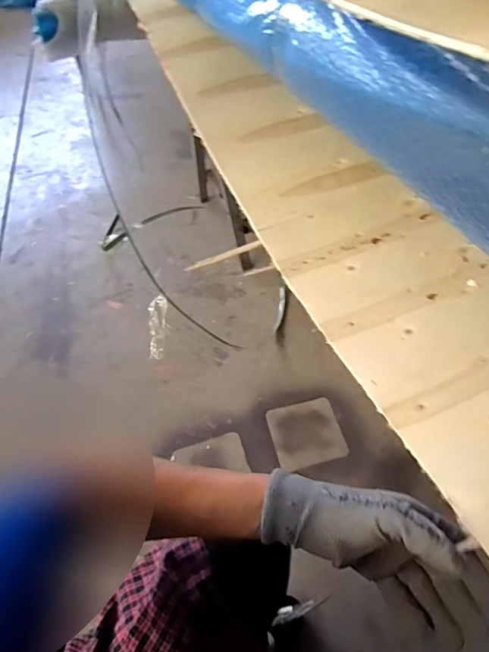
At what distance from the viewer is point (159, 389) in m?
1.15

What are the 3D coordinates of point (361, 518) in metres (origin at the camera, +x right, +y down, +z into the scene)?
(0.086, 0.142, 0.314)

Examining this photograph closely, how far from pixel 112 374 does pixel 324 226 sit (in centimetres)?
80.4

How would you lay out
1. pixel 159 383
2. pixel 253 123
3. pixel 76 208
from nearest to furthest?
pixel 253 123, pixel 159 383, pixel 76 208

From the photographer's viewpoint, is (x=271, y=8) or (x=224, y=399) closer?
(x=271, y=8)

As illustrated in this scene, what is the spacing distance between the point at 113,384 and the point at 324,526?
955 mm

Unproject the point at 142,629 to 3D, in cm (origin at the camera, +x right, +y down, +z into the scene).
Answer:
(-9.1, 27.3, 38.9)

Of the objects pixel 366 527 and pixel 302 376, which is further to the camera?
pixel 302 376

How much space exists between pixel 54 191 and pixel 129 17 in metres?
0.97

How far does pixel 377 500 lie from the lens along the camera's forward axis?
316mm

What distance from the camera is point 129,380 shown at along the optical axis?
1188 millimetres

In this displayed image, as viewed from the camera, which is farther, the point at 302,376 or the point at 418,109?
the point at 302,376

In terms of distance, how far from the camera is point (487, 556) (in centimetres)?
31.2

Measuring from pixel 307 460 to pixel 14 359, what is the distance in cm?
86.6

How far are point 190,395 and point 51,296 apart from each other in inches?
23.68

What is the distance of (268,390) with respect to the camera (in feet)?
3.63

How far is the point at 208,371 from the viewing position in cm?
116.5

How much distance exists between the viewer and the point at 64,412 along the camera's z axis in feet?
3.75

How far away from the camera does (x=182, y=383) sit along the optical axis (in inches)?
45.46

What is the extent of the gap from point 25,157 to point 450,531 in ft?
7.61

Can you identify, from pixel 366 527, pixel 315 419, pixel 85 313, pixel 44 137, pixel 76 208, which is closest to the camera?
pixel 366 527

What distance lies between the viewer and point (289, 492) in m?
0.34

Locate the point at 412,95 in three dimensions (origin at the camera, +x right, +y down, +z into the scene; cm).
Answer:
(12.5, -17.0, 32.0)
